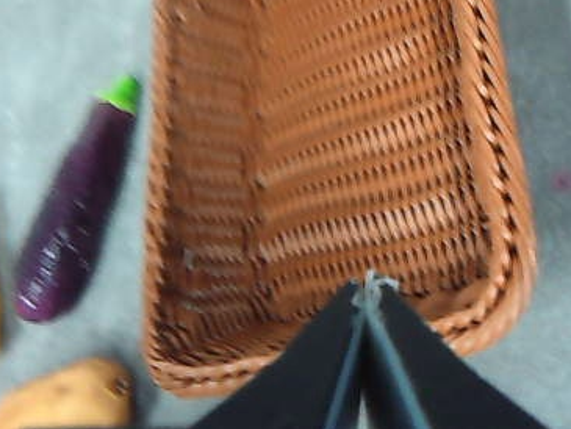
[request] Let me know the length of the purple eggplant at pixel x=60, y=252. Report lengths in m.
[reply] 0.169 metres
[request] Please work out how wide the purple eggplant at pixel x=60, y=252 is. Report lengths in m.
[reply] 0.039 metres
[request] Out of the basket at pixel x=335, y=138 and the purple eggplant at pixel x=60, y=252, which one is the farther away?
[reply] The purple eggplant
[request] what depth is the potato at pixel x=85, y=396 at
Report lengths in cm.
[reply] 38.2 centimetres
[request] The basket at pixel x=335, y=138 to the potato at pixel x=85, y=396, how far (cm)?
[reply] 19.4 centimetres
